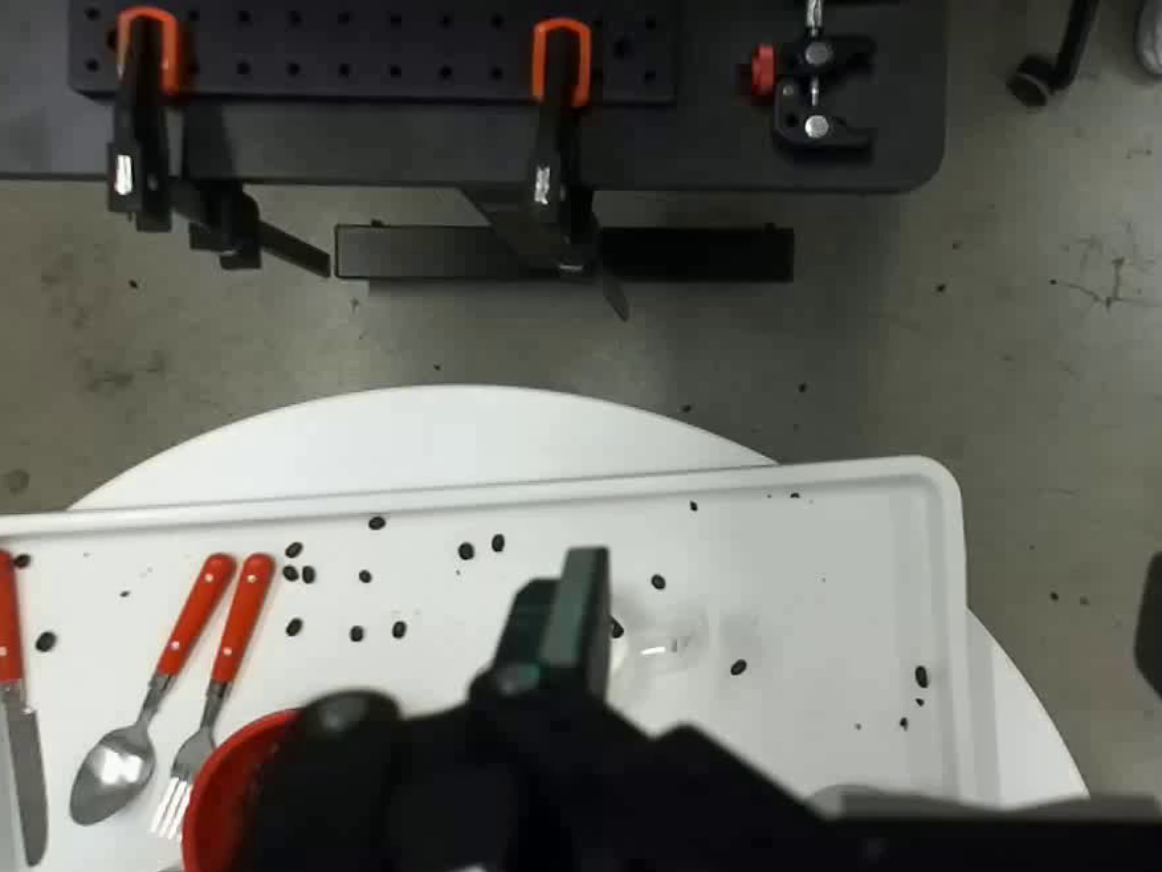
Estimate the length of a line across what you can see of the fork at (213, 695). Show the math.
Real span: about 19.5 cm
Edge pixels: (162, 837), (265, 554)
Apparent span = sqrt((265 - 162)^2 + (837 - 554)^2) = 301 px
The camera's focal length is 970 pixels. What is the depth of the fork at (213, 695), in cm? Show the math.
Distance from the camera = focal length * real span / apparent span = 970 * 19.5 / 301 = 62.8 cm
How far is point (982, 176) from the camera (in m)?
1.345
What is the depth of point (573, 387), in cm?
137.9
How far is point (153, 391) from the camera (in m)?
1.385
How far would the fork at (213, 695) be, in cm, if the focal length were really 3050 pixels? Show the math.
Distance from the camera = focal length * real span / apparent span = 3050 * 19.5 / 301 = 197.6 cm
